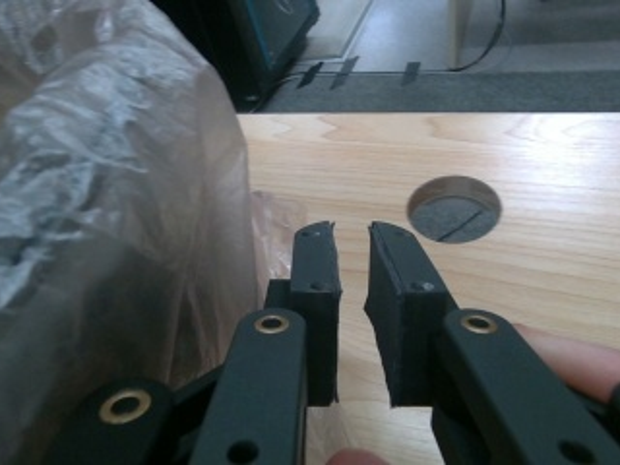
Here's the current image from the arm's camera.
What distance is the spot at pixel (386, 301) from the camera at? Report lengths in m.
Approx. 0.09 m
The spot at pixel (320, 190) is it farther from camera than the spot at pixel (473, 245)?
Yes
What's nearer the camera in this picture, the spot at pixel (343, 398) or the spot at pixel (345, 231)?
The spot at pixel (343, 398)
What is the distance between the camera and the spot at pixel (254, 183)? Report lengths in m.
Approx. 0.29 m
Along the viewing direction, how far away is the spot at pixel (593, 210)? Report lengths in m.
Approx. 0.21 m
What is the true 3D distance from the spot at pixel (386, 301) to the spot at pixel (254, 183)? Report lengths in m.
Approx. 0.22 m
